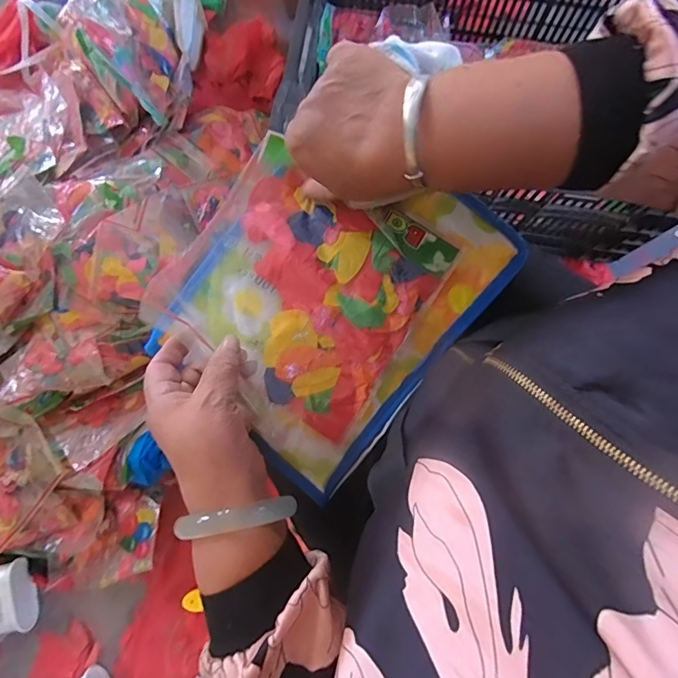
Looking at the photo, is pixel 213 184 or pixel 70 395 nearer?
pixel 70 395

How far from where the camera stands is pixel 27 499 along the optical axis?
71.3 cm

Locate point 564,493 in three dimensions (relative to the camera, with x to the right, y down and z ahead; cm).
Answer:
(8.6, 5.9, 17.5)

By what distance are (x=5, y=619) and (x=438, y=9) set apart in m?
1.218

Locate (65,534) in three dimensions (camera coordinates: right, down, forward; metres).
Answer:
(-0.438, 0.312, 0.738)

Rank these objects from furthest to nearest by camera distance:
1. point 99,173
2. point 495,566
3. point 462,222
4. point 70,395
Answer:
1. point 99,173
2. point 70,395
3. point 462,222
4. point 495,566

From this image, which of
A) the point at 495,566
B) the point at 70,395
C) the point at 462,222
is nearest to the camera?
the point at 495,566

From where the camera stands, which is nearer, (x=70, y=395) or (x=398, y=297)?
(x=398, y=297)

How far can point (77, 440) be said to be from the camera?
2.277ft

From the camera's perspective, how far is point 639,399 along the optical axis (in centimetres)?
18.8

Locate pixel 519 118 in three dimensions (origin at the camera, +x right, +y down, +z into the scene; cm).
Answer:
(9.8, -12.0, 25.1)

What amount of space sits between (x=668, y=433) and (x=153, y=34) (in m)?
0.953

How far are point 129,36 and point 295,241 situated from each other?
2.105 feet

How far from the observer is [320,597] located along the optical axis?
0.886ft

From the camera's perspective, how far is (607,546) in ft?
0.517

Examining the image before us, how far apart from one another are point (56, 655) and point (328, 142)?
2.901ft

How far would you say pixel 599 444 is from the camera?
0.601ft

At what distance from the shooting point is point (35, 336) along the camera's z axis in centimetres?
72.6

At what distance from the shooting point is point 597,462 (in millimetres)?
178

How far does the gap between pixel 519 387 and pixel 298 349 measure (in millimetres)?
182

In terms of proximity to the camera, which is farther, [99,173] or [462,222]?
[99,173]

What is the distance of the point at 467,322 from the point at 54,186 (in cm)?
75.1

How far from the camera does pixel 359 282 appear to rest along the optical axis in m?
0.366
